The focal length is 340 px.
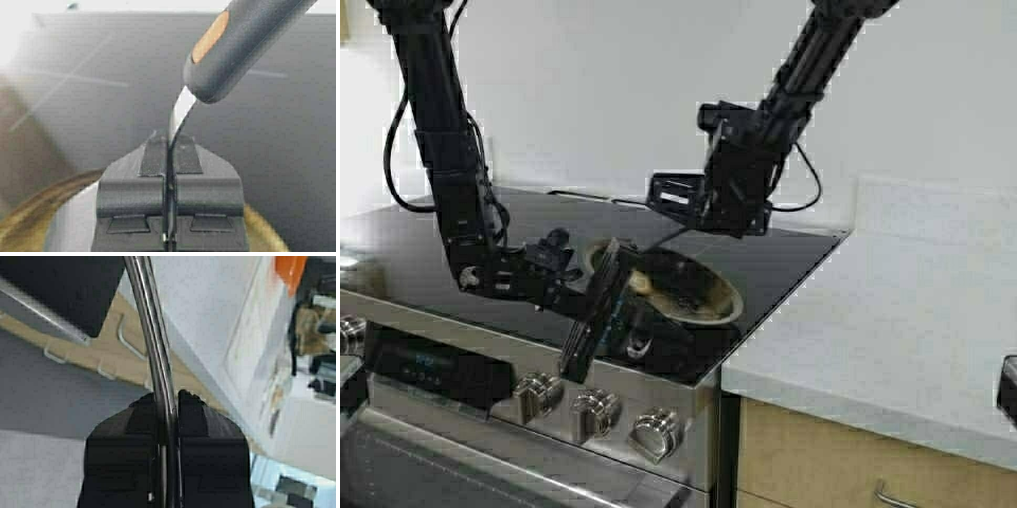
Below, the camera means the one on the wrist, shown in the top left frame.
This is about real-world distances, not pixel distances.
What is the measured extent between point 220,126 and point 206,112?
0.03 metres

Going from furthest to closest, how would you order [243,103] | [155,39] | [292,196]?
[155,39] > [243,103] > [292,196]

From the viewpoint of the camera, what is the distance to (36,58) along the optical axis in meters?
0.59

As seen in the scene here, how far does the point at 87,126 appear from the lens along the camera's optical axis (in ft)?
1.37

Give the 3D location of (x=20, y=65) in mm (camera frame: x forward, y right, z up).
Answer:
(586, -282, 94)

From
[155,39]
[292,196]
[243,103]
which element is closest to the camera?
[292,196]

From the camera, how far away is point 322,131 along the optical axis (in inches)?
12.68

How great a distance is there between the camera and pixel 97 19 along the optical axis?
0.65 meters

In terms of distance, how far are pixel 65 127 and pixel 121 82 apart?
10.0 cm

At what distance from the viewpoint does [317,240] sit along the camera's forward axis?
24.5cm

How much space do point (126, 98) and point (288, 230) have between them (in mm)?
264

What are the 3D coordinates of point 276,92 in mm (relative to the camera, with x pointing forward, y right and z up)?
(381, 106, 30)

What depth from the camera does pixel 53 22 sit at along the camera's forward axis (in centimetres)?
70.2

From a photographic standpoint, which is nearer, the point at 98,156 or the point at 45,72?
the point at 98,156

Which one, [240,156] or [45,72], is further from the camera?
[45,72]

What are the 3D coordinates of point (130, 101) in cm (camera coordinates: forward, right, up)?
(43.6, -6.7, 2.2)

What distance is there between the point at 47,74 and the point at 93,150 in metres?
0.22

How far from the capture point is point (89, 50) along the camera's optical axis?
22.32 inches

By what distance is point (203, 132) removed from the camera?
1.199 ft

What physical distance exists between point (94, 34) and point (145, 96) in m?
0.24

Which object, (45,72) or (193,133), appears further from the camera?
(45,72)

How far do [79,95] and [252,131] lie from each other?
256 mm

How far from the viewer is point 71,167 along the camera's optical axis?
0.38m
